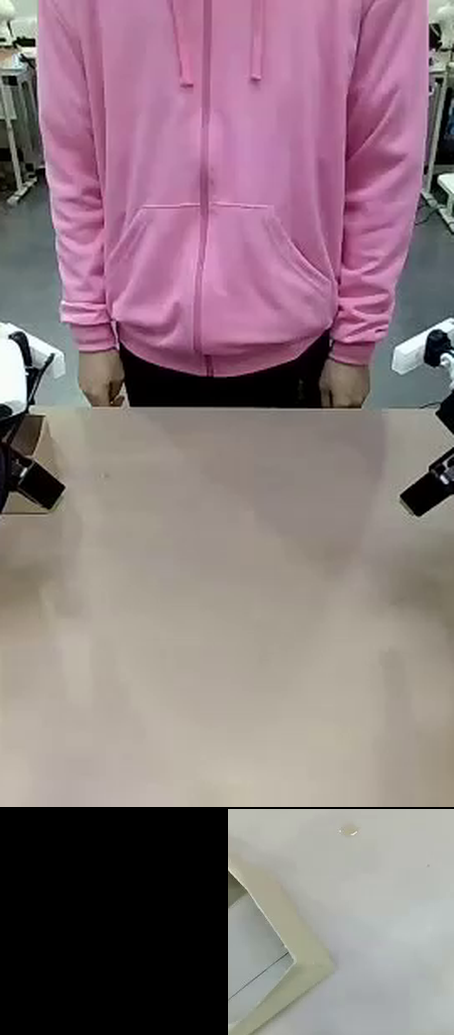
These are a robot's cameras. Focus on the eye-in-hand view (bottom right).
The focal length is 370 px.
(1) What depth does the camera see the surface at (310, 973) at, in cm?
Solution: 21 cm
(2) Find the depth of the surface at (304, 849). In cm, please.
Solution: 27 cm
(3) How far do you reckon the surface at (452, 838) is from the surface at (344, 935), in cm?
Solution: 10 cm
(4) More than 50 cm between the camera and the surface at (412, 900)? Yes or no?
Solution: No
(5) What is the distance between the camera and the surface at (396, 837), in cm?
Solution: 25 cm
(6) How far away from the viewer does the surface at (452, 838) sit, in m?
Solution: 0.25 m
